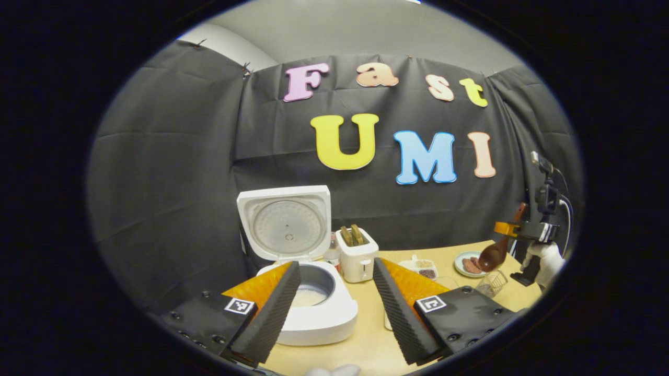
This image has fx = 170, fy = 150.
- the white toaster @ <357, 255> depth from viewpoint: 54.5 cm
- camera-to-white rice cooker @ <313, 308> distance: 28.6 cm
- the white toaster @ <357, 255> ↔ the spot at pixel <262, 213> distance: 35.7 cm
